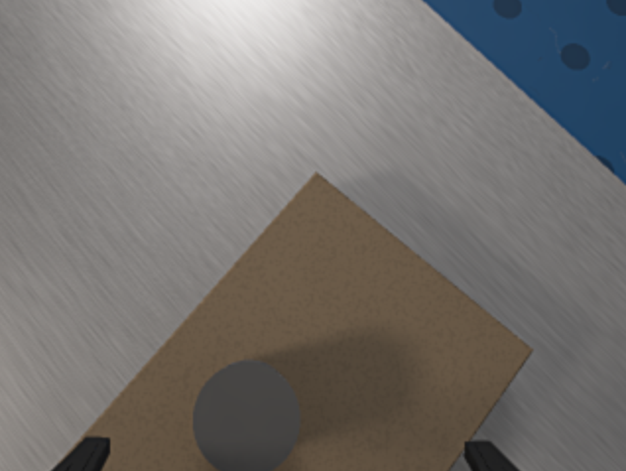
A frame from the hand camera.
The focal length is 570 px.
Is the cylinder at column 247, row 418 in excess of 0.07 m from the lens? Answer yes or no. yes
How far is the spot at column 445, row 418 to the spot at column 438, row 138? 0.108 m
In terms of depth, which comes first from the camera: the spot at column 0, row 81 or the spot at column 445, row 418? the spot at column 445, row 418
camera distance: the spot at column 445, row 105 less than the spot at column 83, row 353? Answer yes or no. no
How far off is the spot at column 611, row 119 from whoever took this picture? 0.243 m
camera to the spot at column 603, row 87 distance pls 0.246 m
